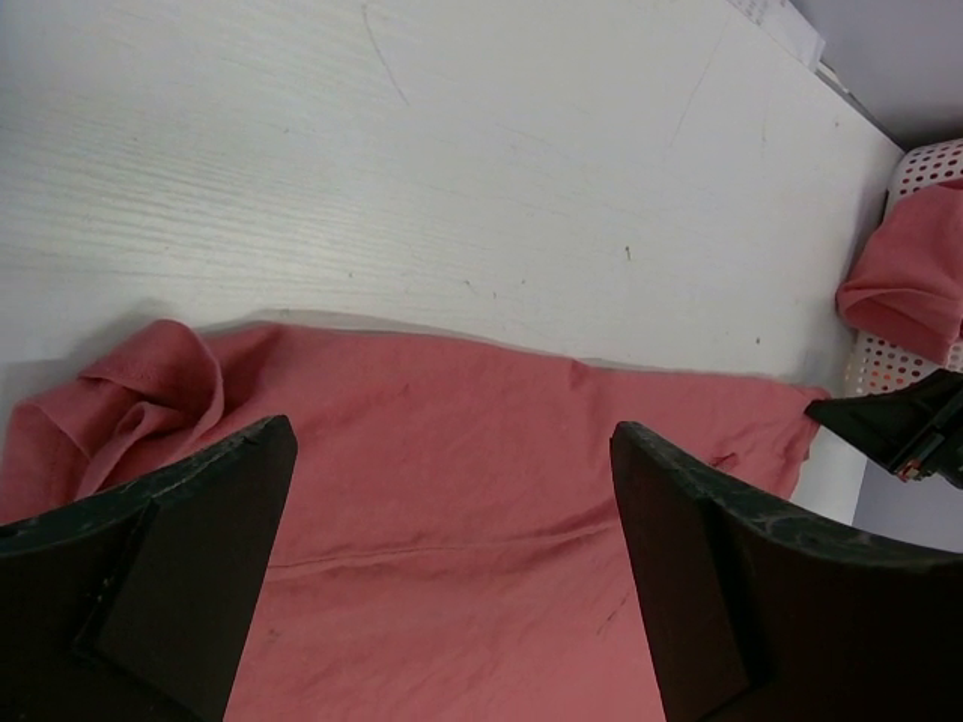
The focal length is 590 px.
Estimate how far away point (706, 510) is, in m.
0.089
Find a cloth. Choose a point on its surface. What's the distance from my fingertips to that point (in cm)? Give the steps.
Where the fingertips would meet: pixel (448, 433), depth ≈ 14.9 cm
Cloth: pixel (900, 297), depth ≈ 55.9 cm
Forward = object depth - fingertip depth = 55.9 - 14.9 = 41.0 cm
Right of the fingertips ≈ 41.7 cm
Down from the fingertips ≈ -8.3 cm
Straight-line distance = sqrt(forward^2 + right^2 + down^2) = sqrt(41.0^2 + 41.7^2 + (-8.3)^2) = 59.1 cm
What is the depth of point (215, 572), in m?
0.108
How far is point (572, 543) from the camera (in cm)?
38.1
